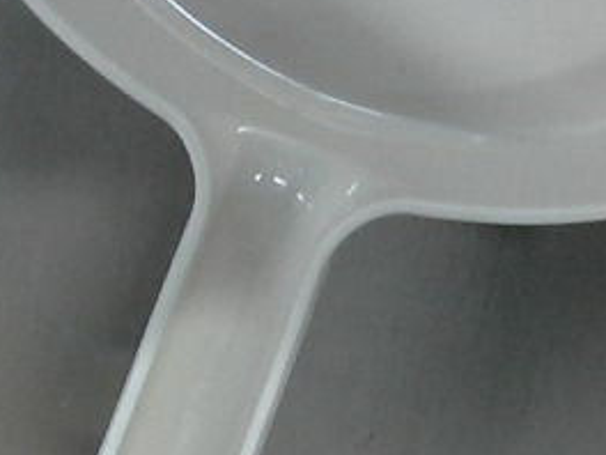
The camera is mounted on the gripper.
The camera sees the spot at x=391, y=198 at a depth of 0.23 m.
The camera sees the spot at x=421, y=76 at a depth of 0.27 m.
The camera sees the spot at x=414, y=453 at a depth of 0.29 m.
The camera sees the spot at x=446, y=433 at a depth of 0.29 m.
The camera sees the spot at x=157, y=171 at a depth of 0.29 m.
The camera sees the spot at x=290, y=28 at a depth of 0.27 m.
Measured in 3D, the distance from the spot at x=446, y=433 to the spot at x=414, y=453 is 0.01 m.
